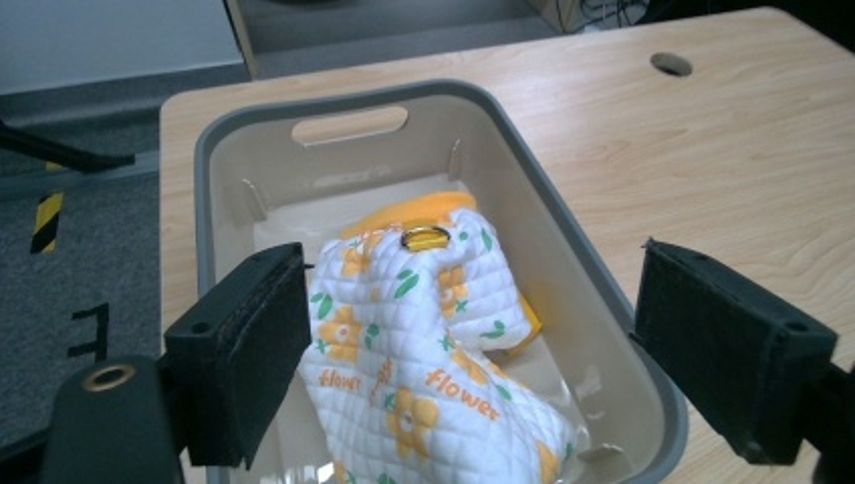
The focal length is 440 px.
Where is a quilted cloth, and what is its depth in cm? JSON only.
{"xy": [428, 418], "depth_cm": 16.7}
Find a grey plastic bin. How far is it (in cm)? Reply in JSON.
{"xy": [303, 164], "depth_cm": 32.4}
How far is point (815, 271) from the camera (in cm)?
34.3
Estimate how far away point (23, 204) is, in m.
1.08
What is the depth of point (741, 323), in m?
0.07
